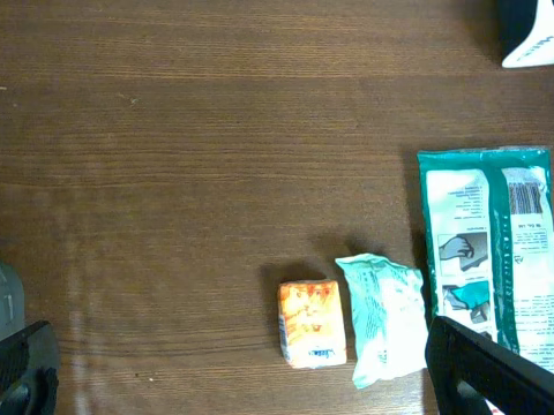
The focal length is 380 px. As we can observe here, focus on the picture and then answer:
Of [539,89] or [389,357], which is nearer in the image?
[389,357]

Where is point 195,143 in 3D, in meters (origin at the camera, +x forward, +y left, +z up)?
(0.361, 0.080, 0.063)

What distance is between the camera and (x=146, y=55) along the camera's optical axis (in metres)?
0.361

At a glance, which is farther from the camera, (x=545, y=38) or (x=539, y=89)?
(x=539, y=89)

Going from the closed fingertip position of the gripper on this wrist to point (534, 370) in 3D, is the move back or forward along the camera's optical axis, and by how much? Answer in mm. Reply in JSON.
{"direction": "back", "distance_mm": 21}

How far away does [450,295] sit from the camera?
367 mm

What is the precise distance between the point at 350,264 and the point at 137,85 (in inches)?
10.44

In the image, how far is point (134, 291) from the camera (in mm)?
342

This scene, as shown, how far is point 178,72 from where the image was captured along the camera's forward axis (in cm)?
36.4

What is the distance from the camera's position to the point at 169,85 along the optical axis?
36.2cm

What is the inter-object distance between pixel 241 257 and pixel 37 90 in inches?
10.10

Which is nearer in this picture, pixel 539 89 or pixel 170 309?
pixel 170 309

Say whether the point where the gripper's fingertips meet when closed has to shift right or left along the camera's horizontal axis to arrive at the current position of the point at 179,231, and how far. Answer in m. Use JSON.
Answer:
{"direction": "left", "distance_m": 0.085}

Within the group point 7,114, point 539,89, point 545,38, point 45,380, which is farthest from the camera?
point 539,89

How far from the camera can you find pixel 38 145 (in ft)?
1.113

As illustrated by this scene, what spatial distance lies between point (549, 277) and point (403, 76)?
244mm

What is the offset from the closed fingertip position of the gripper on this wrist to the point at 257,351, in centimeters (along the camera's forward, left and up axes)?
(26.0, 0.9, -10.3)

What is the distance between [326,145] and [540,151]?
21.9cm

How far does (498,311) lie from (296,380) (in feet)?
0.673

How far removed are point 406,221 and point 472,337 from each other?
313mm

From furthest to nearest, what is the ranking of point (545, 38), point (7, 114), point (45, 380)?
1. point (545, 38)
2. point (7, 114)
3. point (45, 380)

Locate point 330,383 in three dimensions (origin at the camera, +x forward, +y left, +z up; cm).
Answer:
(36.3, -5.1, -16.9)

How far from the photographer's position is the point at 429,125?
0.397m

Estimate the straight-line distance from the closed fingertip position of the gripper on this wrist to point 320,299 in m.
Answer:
0.254

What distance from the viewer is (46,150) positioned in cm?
34.0

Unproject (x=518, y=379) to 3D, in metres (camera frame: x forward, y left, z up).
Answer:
(0.070, -0.043, -0.031)

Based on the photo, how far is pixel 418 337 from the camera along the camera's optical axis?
340mm
